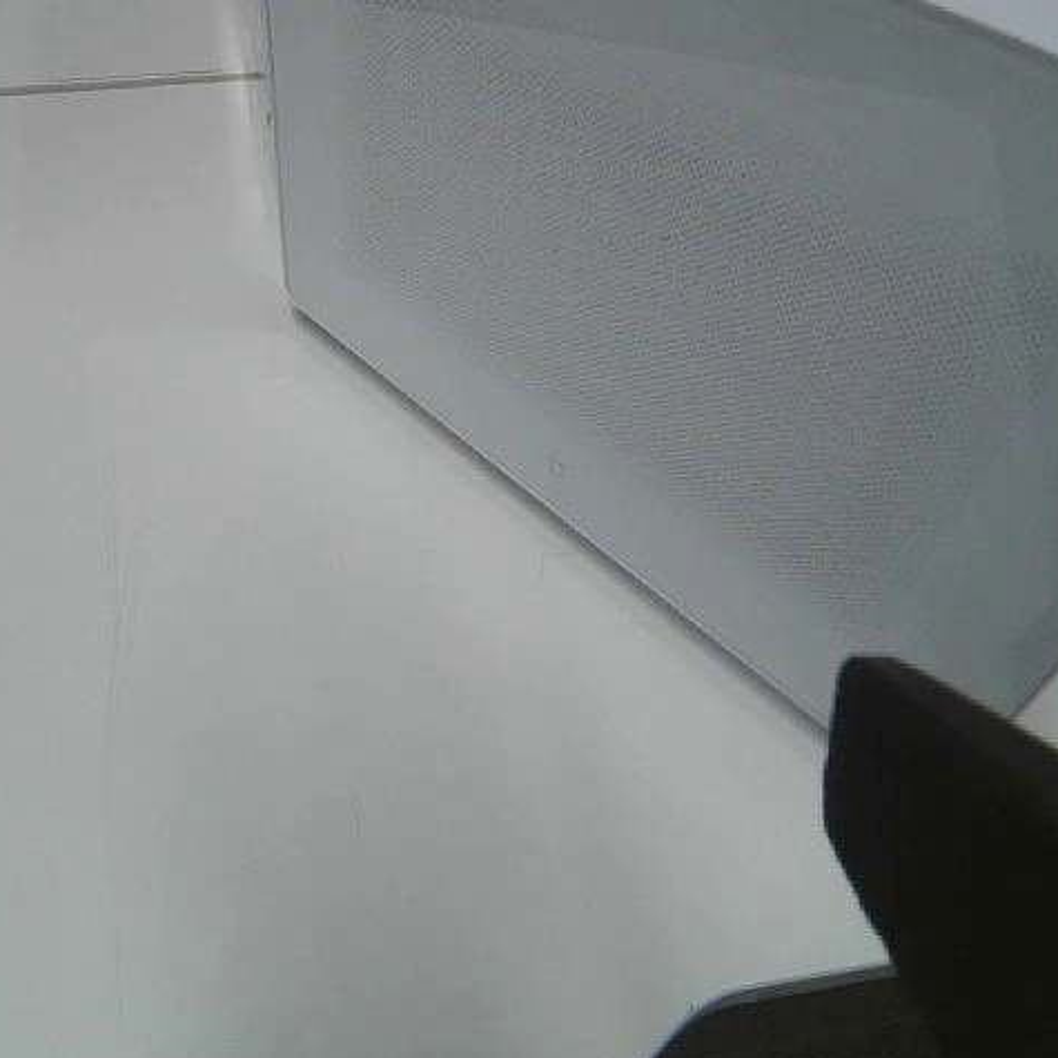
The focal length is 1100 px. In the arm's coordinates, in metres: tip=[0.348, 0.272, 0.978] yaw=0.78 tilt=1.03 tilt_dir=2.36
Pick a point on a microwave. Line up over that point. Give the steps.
Microwave: pixel (693, 335)
Going straight down, the gripper lands: below the image
Error right in the image ≈ 0.094 m
Error up in the image ≈ 0.200 m
Image right, in the arm's axes = (cos(yaw), sin(yaw)) = (cos(0.78), sin(0.78)) = (0.711, 0.703)
Image up, in the arm's axes = (-sin(yaw), cos(yaw)) = (-0.703, 0.711)
Move = error right × image right + error up × image up = 0.094 × (0.711, 0.703) + 0.200 × (-0.703, 0.711) = (-0.074, 0.208) m
Target = tip + move = (0.348, 0.272) + (-0.074, 0.208) = (0.274, 0.480) m
Distance to move = √((-0.074)² + 0.208²) = 0.221 m
Lined up before the move (within 0.02 m)? 0.221 ≥ 0.02, so no
